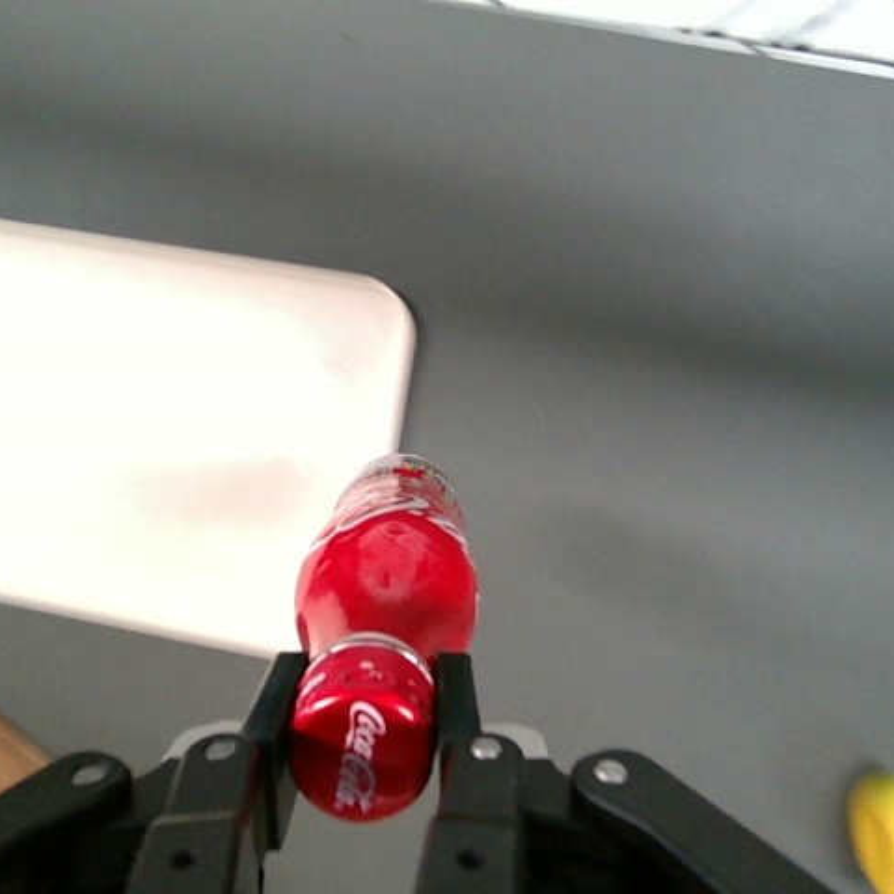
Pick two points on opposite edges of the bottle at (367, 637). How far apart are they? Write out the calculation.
True span ≈ 4.0 cm
Edges: (301, 635), (470, 641)
Apparent span = √((470 - 301)² + (641 - 635)²) = 169 px
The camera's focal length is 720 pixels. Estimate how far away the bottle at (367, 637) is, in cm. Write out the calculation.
Distance = focal length · true span / apparent span = 720 · 4.0 / 169 = 17.0 cm
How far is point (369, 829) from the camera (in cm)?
51.6
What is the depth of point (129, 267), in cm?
48.2
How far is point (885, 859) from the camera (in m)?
0.47
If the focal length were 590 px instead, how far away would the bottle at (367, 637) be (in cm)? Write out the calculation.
Distance = focal length · true span / apparent span = 590 · 4.0 / 169 = 14.0 cm
